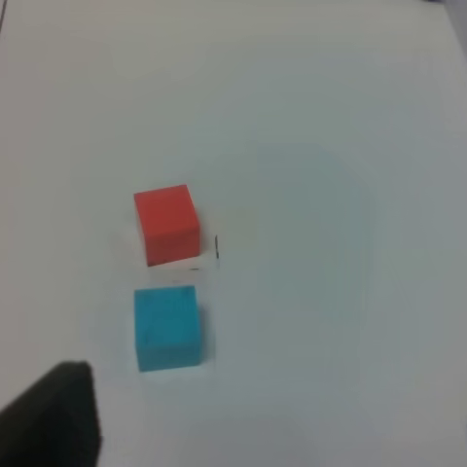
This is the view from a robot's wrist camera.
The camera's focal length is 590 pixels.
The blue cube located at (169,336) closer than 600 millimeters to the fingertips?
yes
